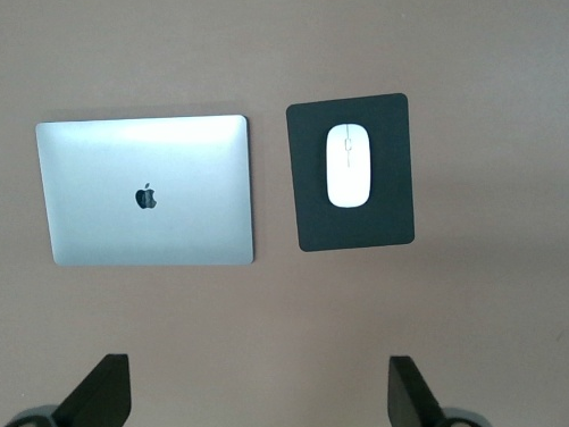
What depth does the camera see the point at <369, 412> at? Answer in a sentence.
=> In camera coordinates, the point at <369, 412> has a depth of 684 mm.
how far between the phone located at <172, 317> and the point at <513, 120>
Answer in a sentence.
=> I'd need a view that shows the phone, and this one doesn't.
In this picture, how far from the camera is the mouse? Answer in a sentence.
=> The image puts the mouse at a depth of 588 mm.
